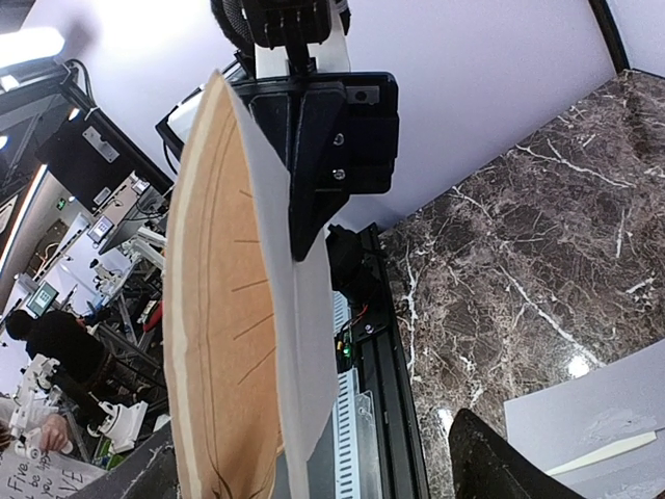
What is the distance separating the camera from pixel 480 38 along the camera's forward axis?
559 mm

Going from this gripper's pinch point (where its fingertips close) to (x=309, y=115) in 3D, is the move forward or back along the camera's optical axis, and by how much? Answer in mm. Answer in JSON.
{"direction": "forward", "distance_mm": 58}

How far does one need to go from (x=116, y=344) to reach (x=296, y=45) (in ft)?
11.426

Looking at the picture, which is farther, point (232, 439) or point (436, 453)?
point (436, 453)

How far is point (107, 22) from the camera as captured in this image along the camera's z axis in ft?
1.720

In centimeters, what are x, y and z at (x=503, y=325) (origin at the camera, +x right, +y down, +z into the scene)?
(22.9, 9.6, 40.6)

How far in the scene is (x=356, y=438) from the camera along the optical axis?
433mm

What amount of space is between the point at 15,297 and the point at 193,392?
3.719 meters

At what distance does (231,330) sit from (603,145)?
652 millimetres

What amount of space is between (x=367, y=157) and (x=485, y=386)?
31.8 cm

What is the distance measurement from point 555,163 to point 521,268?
23.1 cm

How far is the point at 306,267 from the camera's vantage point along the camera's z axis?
0.509ft

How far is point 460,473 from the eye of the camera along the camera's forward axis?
82mm

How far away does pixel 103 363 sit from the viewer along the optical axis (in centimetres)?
221.1

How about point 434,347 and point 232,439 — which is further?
point 434,347

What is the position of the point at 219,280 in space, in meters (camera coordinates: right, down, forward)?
(-0.024, 0.007, 0.080)

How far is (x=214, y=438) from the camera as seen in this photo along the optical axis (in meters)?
0.073

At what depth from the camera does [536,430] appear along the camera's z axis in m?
0.287

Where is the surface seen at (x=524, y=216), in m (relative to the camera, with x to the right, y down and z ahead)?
(0.316, -0.053, 0.498)

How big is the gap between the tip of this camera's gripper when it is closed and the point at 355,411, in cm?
41.6

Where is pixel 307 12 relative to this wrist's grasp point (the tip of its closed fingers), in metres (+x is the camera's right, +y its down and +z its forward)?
(-0.007, -0.155, 0.038)

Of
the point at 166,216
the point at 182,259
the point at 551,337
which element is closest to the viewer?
the point at 182,259

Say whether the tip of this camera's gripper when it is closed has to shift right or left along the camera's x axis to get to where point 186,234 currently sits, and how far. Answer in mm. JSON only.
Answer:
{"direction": "left", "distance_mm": 28}

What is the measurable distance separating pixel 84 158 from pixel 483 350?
0.936m

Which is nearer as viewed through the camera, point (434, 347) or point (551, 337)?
point (551, 337)

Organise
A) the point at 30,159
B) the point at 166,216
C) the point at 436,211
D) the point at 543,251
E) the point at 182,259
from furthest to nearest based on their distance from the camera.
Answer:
the point at 30,159
the point at 166,216
the point at 436,211
the point at 543,251
the point at 182,259

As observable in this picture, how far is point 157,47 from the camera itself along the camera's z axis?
567mm
